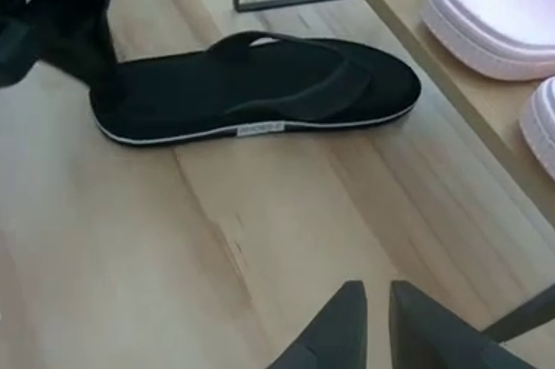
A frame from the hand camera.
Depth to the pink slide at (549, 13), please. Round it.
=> 28cm.
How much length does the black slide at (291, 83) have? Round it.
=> 29cm.
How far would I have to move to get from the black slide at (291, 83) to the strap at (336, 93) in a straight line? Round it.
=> 4cm.
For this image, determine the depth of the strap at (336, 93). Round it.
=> 42cm.
